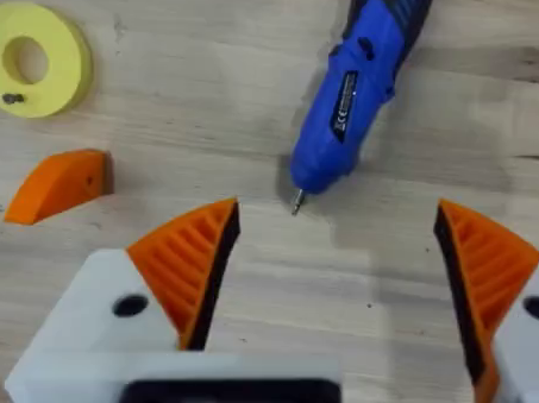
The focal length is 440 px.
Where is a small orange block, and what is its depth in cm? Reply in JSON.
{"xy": [61, 186], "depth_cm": 31.4}
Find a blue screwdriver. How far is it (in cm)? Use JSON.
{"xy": [355, 83], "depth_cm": 31.2}
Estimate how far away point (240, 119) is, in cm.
36.1
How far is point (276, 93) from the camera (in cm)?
35.6
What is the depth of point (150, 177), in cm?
37.2
